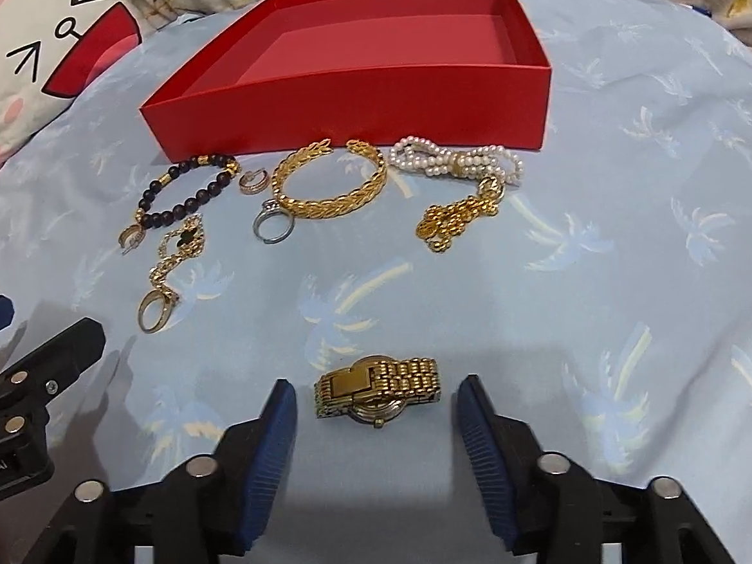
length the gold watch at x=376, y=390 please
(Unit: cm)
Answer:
4.1 cm.
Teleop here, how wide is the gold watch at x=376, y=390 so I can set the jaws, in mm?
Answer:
24 mm.
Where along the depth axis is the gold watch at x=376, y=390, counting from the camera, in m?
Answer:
0.119 m.
